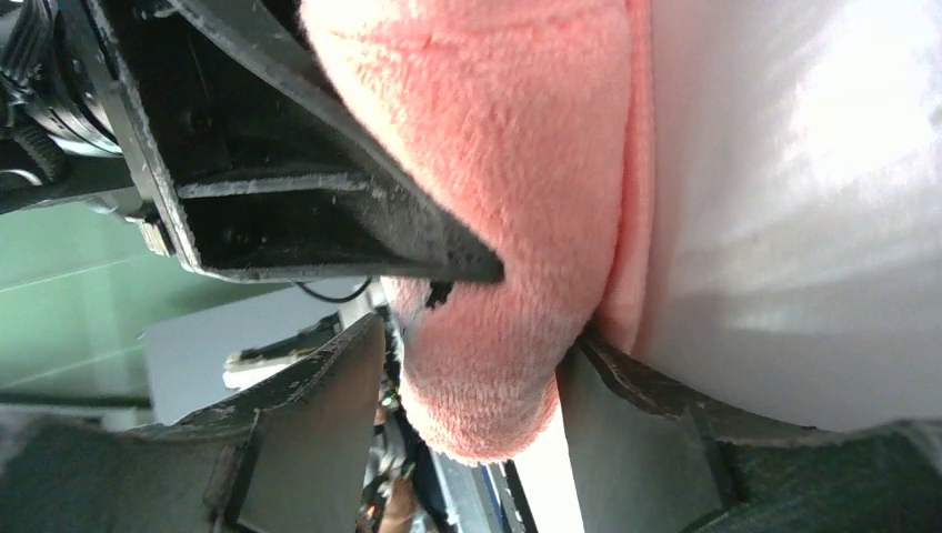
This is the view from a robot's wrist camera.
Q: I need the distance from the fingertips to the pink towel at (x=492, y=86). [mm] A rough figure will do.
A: Around 84 millimetres.
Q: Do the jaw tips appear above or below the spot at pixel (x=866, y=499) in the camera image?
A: Above.
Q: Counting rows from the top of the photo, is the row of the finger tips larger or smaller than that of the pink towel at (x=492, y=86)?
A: Larger.
